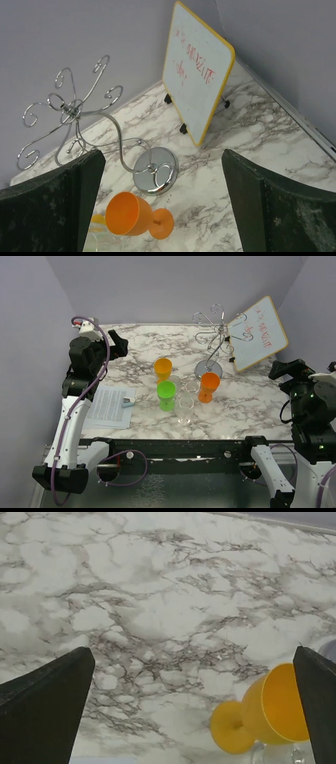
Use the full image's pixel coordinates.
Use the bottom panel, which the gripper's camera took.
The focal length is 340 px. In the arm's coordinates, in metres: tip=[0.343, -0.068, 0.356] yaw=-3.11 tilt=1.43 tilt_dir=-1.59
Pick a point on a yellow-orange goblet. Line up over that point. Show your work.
Yellow-orange goblet: at (276, 702)
Spot straight below the gripper: (110, 758)
Offset right in the picture ≈ 0.179 m
Offset up in the picture ≈ 0.058 m
Picture right, in the arm's axes = (cos(yaw), sin(yaw)) = (cos(-3.11), sin(-3.11)) = (-1.000, -0.032)
Picture up, in the arm's axes = (-sin(yaw), cos(yaw)) = (0.032, -1.000)
Move = offset right · picture right + offset up · picture up = 0.179 · (-1.000, -0.032) + 0.058 · (0.032, -1.000) = (-0.177, -0.064) m
Target = tip + move = (0.343, -0.068) + (-0.177, -0.064) = (0.166, -0.132) m
Length of the move = √((-0.177)² + (-0.064)²) = 0.188 m
Lined up to begin with (within 0.02 m)? 0.188 ≥ 0.02, so no
